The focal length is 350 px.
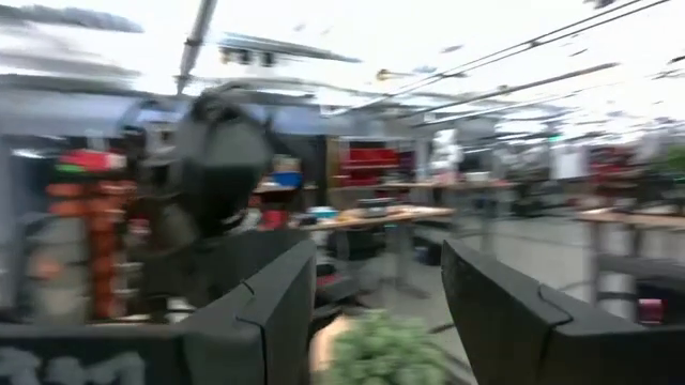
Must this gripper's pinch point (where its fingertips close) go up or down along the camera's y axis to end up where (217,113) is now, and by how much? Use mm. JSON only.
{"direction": "up", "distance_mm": 77}

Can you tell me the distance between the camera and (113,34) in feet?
12.166

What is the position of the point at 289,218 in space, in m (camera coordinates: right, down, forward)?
(-0.410, 0.182, 2.639)

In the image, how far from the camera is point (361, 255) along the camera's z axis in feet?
10.881

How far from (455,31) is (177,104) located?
3802 millimetres

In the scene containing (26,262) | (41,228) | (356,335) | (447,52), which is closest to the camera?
(356,335)

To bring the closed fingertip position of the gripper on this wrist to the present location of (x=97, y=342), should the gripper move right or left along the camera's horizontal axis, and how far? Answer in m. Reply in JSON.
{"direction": "left", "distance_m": 0.035}

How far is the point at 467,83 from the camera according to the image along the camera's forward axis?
17.274ft

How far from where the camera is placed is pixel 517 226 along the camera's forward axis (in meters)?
5.134

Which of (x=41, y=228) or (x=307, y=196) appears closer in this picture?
(x=41, y=228)

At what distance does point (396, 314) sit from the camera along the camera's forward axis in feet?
9.107

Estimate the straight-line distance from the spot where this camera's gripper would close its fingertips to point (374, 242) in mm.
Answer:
3325

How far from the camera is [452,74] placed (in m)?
5.042

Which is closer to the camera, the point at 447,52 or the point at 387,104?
the point at 447,52

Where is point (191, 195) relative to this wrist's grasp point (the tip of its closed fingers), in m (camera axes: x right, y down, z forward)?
(-0.116, -0.018, 0.130)

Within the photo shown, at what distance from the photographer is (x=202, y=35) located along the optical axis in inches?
112.30

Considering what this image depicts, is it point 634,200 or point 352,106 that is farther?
point 352,106

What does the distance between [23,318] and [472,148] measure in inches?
206.08

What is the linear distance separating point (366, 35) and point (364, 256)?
2812 mm

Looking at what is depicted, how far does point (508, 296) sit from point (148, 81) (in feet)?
17.640

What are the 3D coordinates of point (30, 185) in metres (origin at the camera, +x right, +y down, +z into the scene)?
(-3.501, -0.104, 3.836)

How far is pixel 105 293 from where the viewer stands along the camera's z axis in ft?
7.712

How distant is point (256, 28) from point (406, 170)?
2.728 m

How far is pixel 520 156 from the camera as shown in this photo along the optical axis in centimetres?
517.3

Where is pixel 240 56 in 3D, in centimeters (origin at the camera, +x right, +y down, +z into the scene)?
(-146.2, -196.5, 488.5)

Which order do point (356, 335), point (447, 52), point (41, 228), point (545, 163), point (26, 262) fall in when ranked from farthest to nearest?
point (545, 163) → point (447, 52) → point (41, 228) → point (26, 262) → point (356, 335)

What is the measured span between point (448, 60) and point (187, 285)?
206.10 inches
